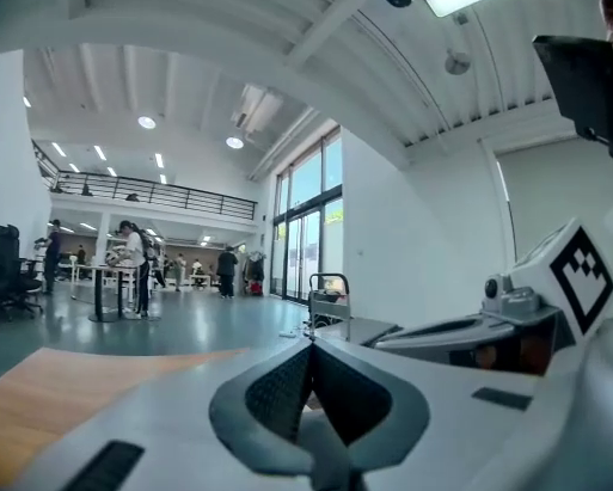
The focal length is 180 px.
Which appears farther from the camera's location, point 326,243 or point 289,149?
point 289,149

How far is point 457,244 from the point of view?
5.679ft

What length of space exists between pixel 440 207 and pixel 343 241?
1700 mm

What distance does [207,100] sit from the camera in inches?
159.40

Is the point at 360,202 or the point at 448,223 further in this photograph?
the point at 360,202

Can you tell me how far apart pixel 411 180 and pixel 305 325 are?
8.938ft

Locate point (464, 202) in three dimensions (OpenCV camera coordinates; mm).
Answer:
(1847, -517, 1676)

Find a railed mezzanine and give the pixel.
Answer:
(134, 191)

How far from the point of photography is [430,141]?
2.01 m

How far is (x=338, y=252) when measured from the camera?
3.77 metres

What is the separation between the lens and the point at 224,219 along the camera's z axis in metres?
6.20

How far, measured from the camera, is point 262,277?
18.938 feet

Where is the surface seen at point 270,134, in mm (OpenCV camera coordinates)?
(-1165, -3610, 5257)

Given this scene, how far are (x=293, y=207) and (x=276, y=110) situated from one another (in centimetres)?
282.4

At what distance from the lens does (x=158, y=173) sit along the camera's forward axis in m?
5.26

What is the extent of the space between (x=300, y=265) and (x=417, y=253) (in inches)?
123.42

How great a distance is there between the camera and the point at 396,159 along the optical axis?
219.3 cm

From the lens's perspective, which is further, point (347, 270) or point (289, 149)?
point (289, 149)
